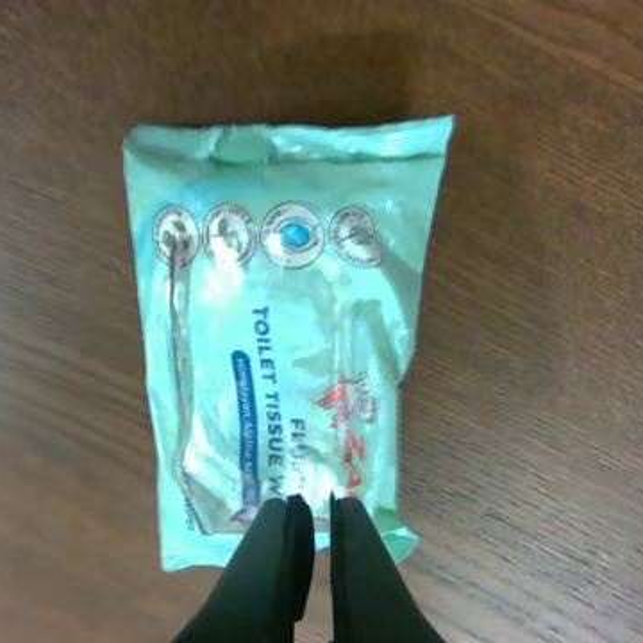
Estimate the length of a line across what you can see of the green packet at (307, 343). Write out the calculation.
Real size ≈ 6.4 cm
Endpoints: (145, 348), (415, 340)
Size in the image = √((415 - 145)² + (348 - 340)²) = 270 px
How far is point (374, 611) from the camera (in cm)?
6.1
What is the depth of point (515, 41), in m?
0.140
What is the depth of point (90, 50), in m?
0.152
